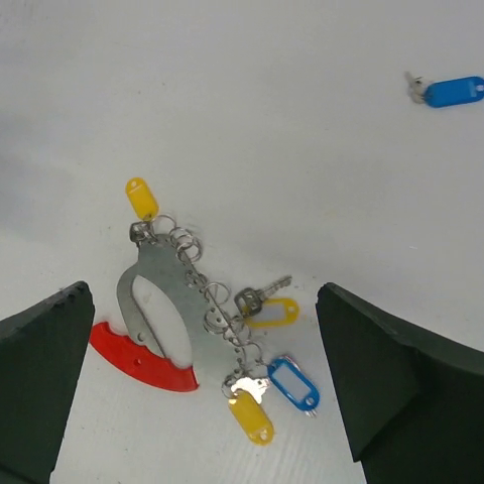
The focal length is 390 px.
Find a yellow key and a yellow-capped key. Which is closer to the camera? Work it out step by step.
Yellow key: at (280, 312), depth ≈ 33.4 cm
Yellow-capped key: at (139, 194), depth ≈ 38.9 cm
Comparison: 33.4 < 38.9
Closer: yellow key
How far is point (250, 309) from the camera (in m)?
0.34
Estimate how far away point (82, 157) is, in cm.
41.5
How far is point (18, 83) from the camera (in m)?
0.46
